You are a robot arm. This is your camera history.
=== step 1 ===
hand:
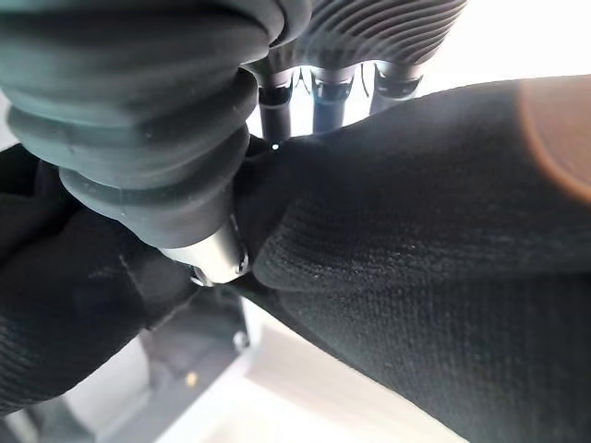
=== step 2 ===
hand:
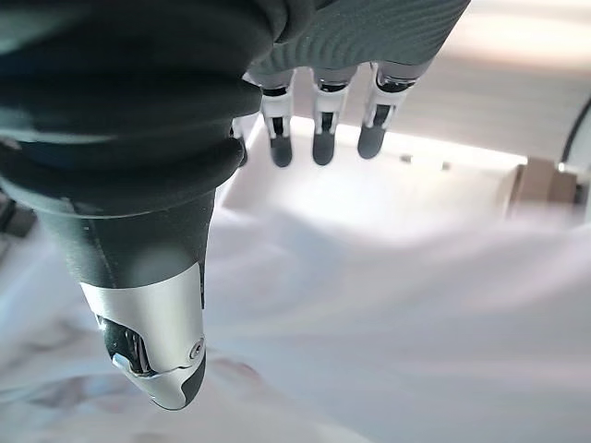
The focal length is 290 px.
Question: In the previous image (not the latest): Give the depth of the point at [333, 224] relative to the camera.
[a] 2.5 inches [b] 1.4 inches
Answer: a

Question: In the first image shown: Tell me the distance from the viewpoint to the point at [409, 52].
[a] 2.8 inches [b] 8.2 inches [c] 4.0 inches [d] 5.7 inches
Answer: c

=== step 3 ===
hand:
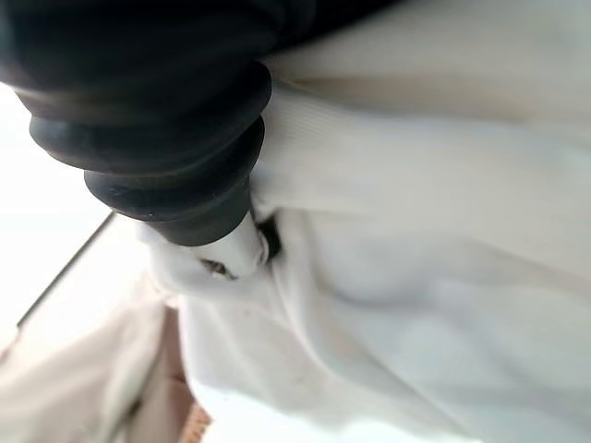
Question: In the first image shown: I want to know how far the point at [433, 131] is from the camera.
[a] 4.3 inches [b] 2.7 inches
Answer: b

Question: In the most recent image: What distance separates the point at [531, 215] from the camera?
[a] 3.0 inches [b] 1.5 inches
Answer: a

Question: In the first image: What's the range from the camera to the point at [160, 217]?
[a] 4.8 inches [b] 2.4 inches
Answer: b

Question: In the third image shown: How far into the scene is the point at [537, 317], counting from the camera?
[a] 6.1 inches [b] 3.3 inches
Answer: b

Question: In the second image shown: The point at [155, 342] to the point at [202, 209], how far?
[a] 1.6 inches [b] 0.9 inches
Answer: a

